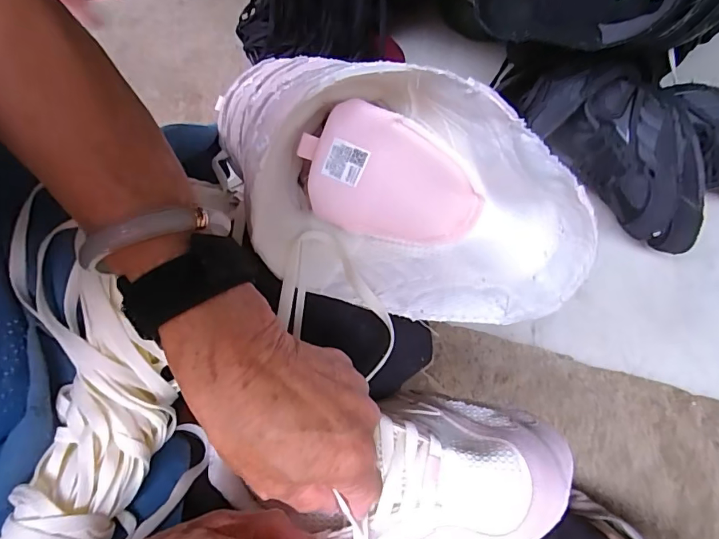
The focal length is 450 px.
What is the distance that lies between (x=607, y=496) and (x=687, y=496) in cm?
10.4

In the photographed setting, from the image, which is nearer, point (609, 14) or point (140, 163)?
point (140, 163)

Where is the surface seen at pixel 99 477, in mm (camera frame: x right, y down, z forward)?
(-155, 124, 269)

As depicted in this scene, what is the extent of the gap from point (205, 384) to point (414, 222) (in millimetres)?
168

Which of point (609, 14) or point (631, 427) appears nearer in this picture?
point (609, 14)

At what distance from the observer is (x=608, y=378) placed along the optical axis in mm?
628

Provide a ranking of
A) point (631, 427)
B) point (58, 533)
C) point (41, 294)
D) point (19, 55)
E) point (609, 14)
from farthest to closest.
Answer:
point (631, 427) > point (609, 14) > point (41, 294) > point (58, 533) > point (19, 55)

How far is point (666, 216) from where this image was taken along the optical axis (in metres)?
0.559

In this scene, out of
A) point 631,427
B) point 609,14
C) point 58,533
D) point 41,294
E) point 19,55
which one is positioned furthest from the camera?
point 631,427

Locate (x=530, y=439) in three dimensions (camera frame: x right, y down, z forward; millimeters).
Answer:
(110, 110, 291)

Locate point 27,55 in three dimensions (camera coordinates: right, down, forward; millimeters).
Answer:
(-130, -84, 177)

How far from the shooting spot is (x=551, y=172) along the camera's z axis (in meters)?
0.247

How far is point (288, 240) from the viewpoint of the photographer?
31.2 centimetres

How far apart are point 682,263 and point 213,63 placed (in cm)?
81.7

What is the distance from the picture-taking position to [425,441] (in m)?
0.280

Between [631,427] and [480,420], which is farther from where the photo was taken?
[631,427]

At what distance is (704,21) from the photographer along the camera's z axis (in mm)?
515

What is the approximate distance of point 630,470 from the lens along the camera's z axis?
0.596m

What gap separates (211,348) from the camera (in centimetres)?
19.0

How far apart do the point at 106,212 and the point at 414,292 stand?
0.589 feet

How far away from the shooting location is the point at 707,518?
0.592 metres

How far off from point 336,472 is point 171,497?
0.146 m

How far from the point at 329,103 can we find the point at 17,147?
163 millimetres
